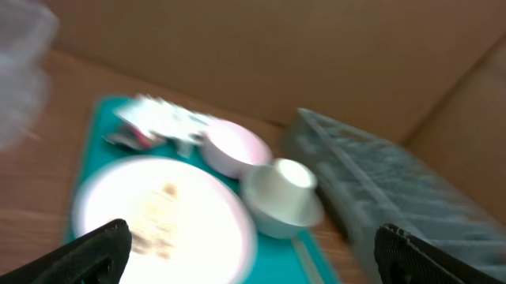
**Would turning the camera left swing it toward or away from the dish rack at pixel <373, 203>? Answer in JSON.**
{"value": "away from"}

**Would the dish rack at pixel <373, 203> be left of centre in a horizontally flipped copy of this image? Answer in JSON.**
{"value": "yes"}

